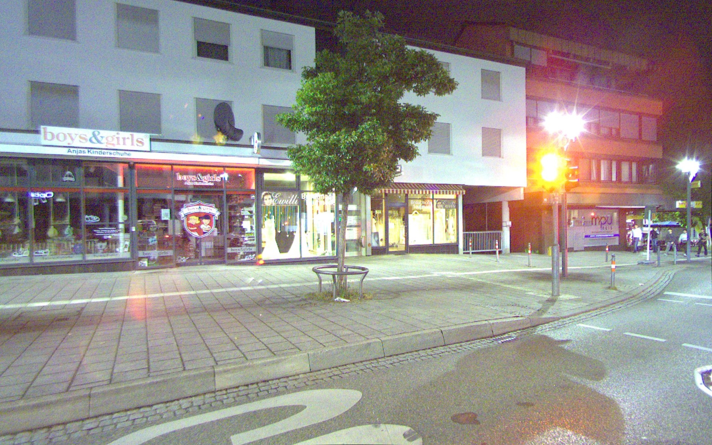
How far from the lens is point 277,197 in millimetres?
12060

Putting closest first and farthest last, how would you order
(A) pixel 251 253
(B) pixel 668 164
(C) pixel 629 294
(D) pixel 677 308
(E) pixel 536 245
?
(D) pixel 677 308 < (C) pixel 629 294 < (A) pixel 251 253 < (E) pixel 536 245 < (B) pixel 668 164

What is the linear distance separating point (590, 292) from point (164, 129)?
14.4m

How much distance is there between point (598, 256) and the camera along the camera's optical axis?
761 inches

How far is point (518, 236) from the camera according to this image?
74.2ft

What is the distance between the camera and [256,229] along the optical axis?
38.6 ft

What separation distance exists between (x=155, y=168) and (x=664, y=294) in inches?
581

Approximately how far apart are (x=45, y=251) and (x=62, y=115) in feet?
17.7

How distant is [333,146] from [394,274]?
190 inches

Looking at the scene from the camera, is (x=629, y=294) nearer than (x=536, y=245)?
Yes

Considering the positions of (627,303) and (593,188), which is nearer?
(627,303)

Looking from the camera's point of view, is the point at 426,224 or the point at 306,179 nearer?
the point at 306,179

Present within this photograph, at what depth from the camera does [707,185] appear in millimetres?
26179

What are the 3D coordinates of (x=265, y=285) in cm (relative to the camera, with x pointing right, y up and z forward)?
(-214, -132, 835)

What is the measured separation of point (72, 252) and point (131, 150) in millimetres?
3050

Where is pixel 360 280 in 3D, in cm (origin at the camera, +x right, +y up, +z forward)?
(4, -136, 926)

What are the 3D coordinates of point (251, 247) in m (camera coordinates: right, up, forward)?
(-3.47, -0.70, 11.79)

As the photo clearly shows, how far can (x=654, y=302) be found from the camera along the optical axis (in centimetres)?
781

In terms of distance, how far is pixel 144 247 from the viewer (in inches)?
441

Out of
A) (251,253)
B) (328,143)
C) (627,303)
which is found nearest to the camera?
(328,143)

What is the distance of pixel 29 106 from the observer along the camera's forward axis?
12.0 meters

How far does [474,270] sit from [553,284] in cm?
334

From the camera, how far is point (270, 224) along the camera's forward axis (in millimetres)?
12766
